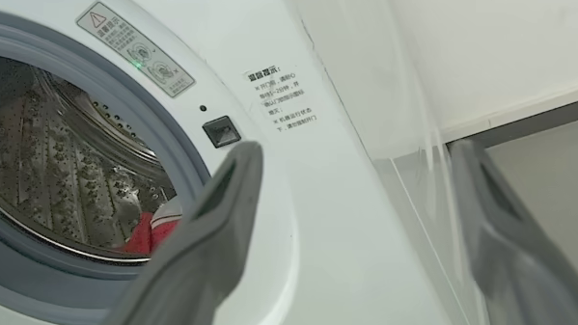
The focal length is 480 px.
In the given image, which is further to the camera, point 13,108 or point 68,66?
point 13,108

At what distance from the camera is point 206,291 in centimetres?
8.3

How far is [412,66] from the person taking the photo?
81.0 centimetres

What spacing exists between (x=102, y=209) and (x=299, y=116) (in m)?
0.580

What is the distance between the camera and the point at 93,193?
0.803 m

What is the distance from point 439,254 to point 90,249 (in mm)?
428

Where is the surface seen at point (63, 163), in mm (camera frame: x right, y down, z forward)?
(-351, 0, 794)

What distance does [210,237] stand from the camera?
8.7 centimetres

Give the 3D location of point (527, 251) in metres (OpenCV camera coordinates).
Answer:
(0.040, 0.015, 0.076)

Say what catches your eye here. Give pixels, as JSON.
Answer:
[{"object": "red clothes", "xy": [150, 233]}]

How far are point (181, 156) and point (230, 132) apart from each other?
47 millimetres

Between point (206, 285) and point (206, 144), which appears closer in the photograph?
point (206, 285)

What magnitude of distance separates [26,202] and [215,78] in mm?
498

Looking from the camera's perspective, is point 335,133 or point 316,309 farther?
point 316,309

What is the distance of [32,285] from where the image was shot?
1.818ft

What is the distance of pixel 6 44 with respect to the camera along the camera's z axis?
0.355m

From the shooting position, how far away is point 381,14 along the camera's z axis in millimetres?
634

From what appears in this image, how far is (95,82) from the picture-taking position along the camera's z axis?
36.2 cm
